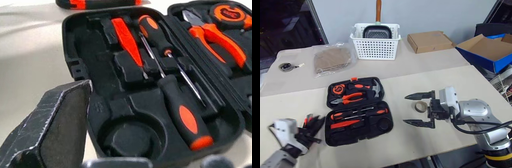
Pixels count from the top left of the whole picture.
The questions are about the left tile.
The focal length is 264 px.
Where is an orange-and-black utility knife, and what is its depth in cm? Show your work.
Location: (102, 1)
Endpoints: (56, 2), (148, 0)
Apparent size = √((148 - 56)² + (2 - 0)²) = 92 px
Physical size ≈ 15.3 cm
Depth = focal length · physical size / apparent size = 264 · 15.3 / 92 = 43.9 cm
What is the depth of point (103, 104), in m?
0.24
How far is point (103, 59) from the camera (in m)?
0.30
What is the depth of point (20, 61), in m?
0.30
